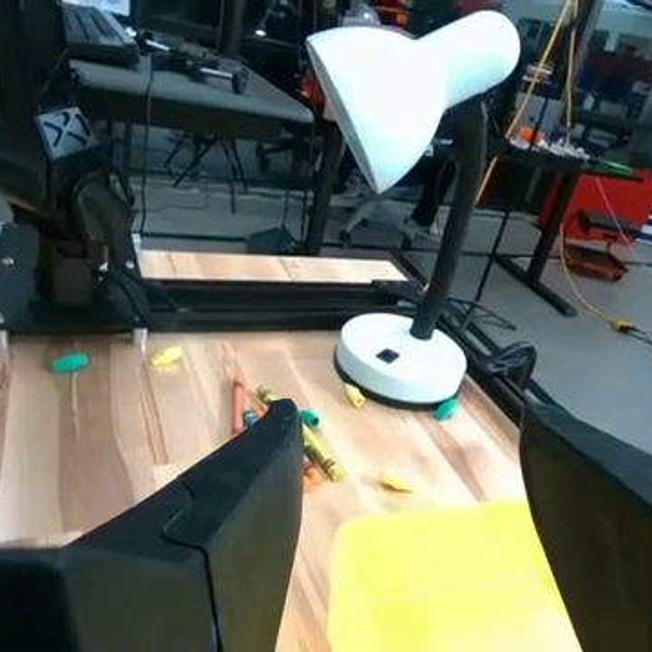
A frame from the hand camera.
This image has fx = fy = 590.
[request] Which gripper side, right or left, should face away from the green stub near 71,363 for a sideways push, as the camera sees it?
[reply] right
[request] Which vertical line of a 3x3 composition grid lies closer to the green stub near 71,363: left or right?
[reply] left
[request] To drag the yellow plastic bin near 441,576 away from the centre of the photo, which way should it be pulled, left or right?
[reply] right
